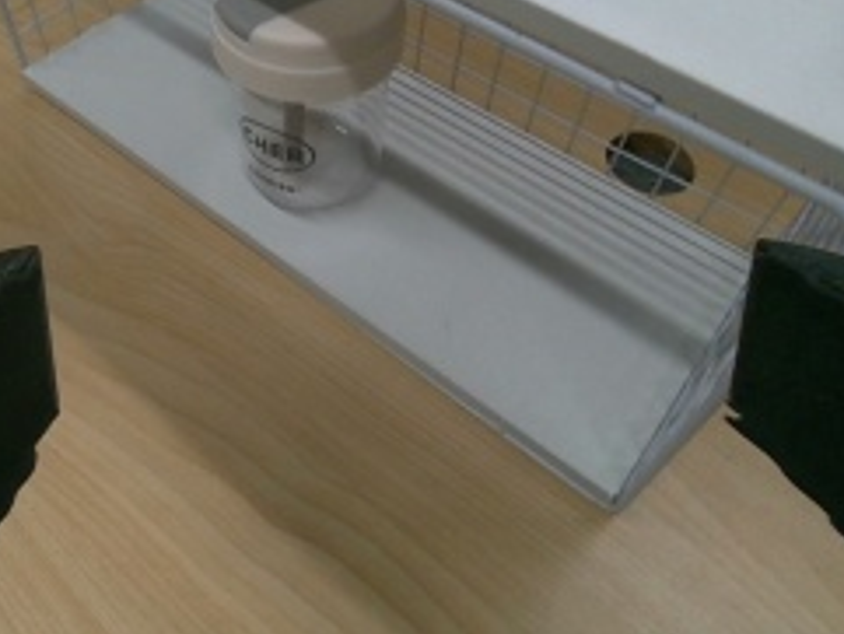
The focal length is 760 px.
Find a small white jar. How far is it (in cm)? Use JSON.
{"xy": [306, 15], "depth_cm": 29.8}
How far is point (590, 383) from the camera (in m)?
0.327
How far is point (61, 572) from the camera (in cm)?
29.3
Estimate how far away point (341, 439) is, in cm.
32.8
